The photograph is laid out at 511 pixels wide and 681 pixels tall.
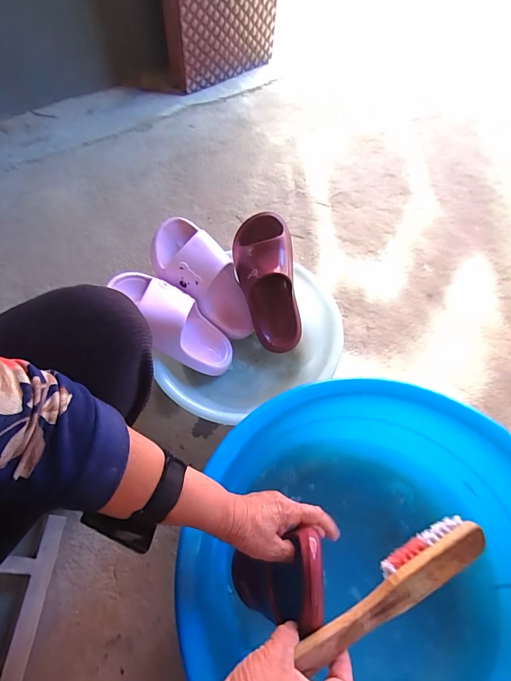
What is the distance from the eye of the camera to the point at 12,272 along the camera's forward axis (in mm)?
772

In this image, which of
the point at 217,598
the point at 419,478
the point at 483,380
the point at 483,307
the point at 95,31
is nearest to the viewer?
the point at 217,598

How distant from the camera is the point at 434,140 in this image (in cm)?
106.5

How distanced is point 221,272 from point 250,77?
0.87m

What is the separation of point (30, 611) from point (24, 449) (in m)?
0.41

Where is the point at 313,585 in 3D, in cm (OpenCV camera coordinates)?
(5.2, 22.9, 34.5)

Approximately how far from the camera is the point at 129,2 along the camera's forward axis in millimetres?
893

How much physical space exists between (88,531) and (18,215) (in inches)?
27.50

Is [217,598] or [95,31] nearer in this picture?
[217,598]

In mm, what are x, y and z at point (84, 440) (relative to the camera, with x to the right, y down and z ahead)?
(-131, 76, 269)

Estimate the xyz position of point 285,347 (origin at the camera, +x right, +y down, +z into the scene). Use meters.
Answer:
(0.049, 0.014, 0.678)

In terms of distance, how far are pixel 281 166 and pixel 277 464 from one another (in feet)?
2.49

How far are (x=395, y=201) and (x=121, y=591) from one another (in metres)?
0.98

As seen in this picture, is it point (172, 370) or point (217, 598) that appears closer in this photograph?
point (217, 598)

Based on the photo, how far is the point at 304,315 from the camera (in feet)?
2.28

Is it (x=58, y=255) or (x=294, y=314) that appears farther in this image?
(x=58, y=255)

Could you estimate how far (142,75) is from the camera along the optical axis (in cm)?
105.4

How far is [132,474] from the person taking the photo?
11.55 inches

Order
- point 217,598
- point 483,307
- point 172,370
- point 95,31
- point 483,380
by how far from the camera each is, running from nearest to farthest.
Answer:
1. point 217,598
2. point 172,370
3. point 483,380
4. point 483,307
5. point 95,31

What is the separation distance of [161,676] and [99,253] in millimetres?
745

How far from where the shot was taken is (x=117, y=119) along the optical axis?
39.54 inches

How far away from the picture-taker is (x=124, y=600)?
0.51 metres

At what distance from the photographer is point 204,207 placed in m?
0.87
